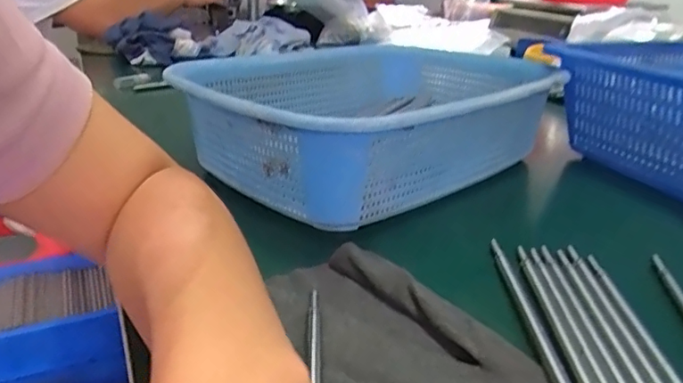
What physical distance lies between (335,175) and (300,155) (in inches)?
1.08

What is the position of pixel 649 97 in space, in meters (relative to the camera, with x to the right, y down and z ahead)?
(0.243, -0.074, 0.436)

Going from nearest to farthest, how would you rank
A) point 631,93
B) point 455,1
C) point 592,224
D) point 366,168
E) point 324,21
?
point 366,168, point 631,93, point 592,224, point 324,21, point 455,1

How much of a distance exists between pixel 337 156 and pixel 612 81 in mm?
252

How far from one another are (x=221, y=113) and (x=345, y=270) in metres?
0.15

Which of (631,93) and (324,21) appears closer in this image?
(631,93)

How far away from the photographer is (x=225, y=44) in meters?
1.01

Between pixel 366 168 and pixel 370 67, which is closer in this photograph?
pixel 366 168

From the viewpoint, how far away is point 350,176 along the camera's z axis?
373 mm

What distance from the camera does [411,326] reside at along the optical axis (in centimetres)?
29.1

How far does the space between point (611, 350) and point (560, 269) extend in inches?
3.11

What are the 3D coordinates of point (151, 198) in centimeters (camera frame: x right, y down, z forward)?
(-9.2, 0.3, 26.6)

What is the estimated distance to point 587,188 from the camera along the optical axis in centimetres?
55.4

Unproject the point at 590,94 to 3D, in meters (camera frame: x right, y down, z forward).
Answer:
(0.222, -0.086, 0.492)

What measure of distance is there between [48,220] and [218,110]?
0.16 m

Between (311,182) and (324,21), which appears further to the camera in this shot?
(324,21)

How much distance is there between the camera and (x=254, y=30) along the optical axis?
102.2 centimetres

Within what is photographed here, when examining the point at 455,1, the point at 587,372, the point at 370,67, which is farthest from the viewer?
the point at 455,1

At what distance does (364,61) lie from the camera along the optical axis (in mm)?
614

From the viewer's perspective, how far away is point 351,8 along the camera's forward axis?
1.09 m

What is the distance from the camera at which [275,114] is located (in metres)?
0.35

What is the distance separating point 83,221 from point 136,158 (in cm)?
4.0

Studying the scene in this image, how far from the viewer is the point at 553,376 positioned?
25.1 centimetres
